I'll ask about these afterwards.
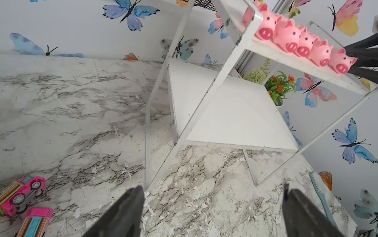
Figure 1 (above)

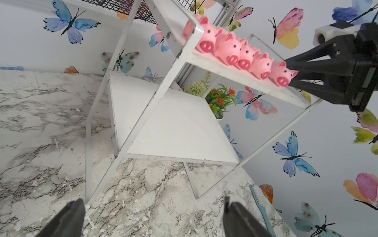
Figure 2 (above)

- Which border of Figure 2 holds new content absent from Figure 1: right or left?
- right
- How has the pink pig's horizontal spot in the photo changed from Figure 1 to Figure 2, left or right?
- left
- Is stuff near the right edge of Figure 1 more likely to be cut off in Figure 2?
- no
